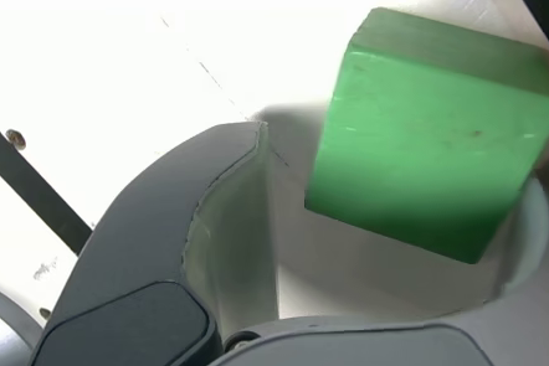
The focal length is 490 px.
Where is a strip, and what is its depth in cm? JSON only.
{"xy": [35, 190], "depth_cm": 20.2}
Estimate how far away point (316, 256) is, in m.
0.169
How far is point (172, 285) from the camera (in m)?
0.073
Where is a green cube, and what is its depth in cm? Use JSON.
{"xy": [432, 145], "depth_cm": 9.6}
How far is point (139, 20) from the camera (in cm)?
14.9
